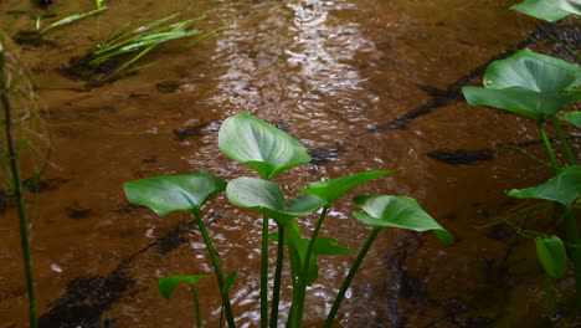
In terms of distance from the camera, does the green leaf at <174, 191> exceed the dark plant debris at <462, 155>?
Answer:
No
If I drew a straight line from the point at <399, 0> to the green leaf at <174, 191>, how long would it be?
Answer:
About 120 cm apart.
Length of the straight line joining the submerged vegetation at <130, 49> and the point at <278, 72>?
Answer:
31 cm
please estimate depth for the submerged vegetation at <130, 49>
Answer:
It's 199 cm away.
